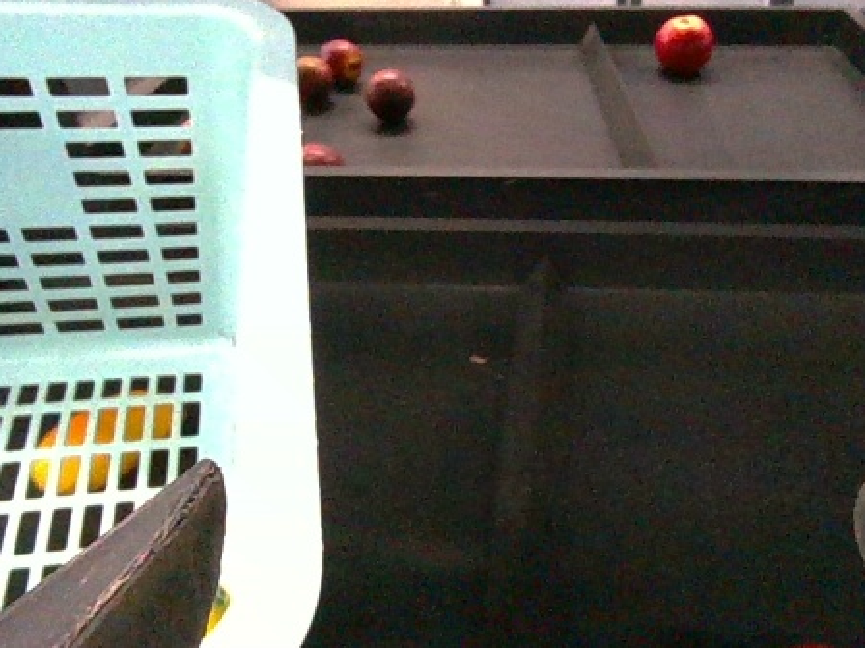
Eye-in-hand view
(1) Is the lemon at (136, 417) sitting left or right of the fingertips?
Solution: left
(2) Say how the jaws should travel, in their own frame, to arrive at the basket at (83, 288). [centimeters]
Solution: left by 21.0; down by 11.1; forward by 27.1
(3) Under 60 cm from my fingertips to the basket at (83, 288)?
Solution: yes
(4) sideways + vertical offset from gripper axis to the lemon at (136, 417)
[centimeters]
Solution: left by 18.0; down by 16.4
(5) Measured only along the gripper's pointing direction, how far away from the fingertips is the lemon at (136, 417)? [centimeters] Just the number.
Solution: 23.2
